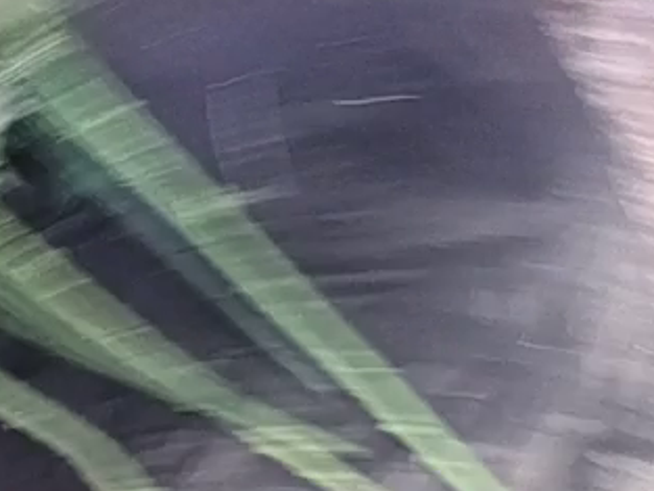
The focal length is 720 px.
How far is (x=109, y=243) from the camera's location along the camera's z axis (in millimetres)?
288

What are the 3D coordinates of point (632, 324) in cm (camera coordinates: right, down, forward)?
(13.7, 3.5, 30.1)

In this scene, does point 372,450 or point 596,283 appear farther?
point 596,283

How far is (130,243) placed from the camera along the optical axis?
0.289 metres

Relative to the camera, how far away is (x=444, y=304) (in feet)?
0.967

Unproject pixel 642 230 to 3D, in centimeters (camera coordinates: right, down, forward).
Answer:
(15.3, -0.7, 32.5)

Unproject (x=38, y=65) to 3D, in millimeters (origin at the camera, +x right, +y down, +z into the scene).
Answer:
(-141, -88, 324)

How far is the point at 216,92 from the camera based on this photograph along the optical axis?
33.0 centimetres

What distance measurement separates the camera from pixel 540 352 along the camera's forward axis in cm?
29.0

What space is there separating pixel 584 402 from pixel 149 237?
194 millimetres

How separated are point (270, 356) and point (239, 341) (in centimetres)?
1.4

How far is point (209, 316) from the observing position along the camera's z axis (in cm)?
27.9

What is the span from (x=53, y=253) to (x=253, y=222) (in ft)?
0.281

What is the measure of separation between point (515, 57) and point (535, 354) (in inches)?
6.53

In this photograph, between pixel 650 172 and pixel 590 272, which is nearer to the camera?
pixel 590 272

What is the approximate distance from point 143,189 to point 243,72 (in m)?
0.080

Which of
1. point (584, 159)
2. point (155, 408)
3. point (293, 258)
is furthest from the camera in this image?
point (584, 159)

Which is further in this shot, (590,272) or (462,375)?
(590,272)

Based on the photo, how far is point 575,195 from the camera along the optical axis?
0.329m

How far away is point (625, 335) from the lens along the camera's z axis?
29.9 centimetres

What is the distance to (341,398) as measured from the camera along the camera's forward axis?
0.270 meters

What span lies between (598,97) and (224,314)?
0.230 m

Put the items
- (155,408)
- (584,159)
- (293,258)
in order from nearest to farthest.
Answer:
(155,408) → (293,258) → (584,159)
